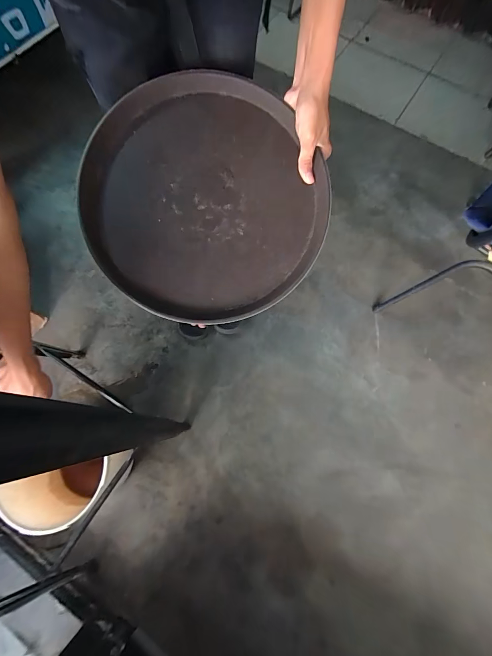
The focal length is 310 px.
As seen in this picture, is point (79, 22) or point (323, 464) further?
point (323, 464)

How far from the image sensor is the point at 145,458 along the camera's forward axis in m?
0.848

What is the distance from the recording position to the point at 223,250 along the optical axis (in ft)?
1.435

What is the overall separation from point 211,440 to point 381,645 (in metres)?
0.584

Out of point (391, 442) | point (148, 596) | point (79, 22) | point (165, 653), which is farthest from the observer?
point (391, 442)

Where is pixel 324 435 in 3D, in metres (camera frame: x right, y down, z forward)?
(0.222, 0.306, 0.888)

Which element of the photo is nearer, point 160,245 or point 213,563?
point 160,245

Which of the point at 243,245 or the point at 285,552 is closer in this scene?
the point at 243,245

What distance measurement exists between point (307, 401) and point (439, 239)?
29.48 inches

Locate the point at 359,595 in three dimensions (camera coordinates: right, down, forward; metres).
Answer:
(0.271, 0.636, 0.745)

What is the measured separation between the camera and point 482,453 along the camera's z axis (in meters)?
0.864

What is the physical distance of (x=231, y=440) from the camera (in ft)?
2.866

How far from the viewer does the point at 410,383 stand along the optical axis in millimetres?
932

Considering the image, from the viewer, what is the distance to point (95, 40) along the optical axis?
1.396 feet

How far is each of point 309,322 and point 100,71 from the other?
2.523 ft

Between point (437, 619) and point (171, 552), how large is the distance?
639mm

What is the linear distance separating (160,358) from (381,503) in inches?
28.76

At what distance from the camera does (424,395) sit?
36.03 inches

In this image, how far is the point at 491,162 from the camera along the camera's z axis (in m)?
1.135

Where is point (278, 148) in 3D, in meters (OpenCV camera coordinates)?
(0.046, -0.250, 0.436)

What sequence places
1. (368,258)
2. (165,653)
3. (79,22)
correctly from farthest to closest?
(368,258), (165,653), (79,22)

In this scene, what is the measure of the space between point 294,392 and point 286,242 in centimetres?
56.6

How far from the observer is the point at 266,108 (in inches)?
16.87
